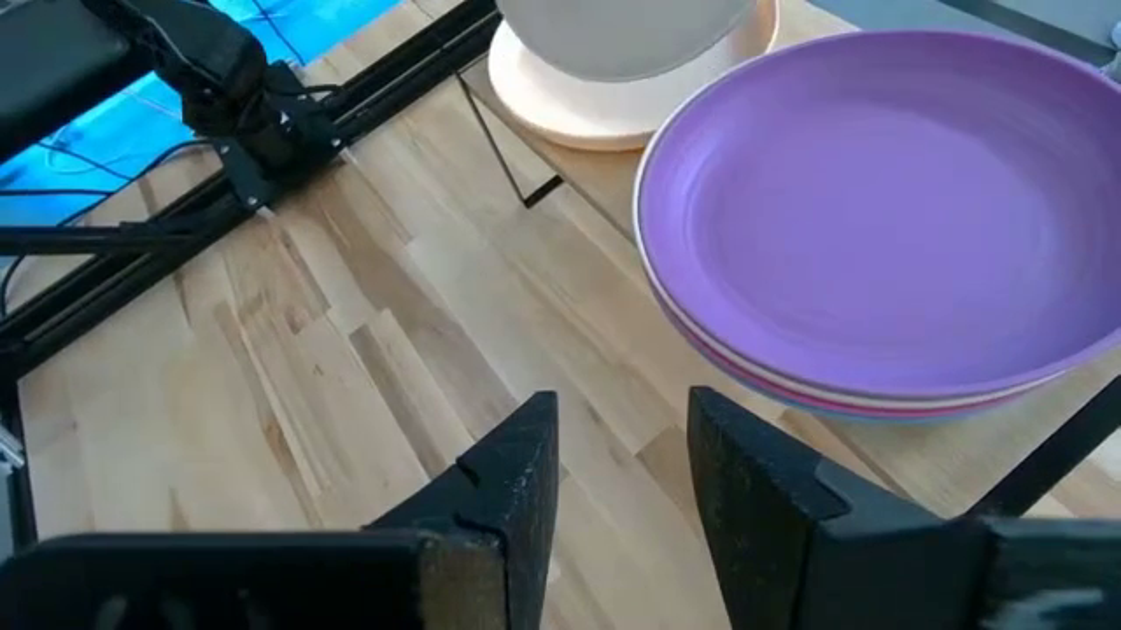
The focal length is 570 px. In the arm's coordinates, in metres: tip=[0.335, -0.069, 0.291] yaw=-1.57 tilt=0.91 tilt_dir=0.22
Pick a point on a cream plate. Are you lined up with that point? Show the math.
Cream plate: pixel (603, 107)
Spot straight below the gripper: (711, 571)
Gap right in the picture ≈ -0.031 m
Gap up in the picture ≈ 0.263 m
Picture right, in the arm's axes = (cos(yaw), sin(yaw)) = (cos(-1.57), sin(-1.57)) = (0.001, -1.000)
Picture up, in the arm's axes = (-sin(yaw), cos(yaw)) = (1.000, 0.001)
Move = gap right × picture right + gap up × picture up = -0.031 × (0.001, -1.000) + 0.263 × (1.000, 0.001) = (0.263, 0.031) m
New position = tip + move = (0.335, -0.069) + (0.263, 0.031) = (0.598, -0.038) m
Length of the move = √(0.263² + 0.031²) = 0.265 m
Lined up (within 0.02 m)? 0.265 ≥ 0.02, so no
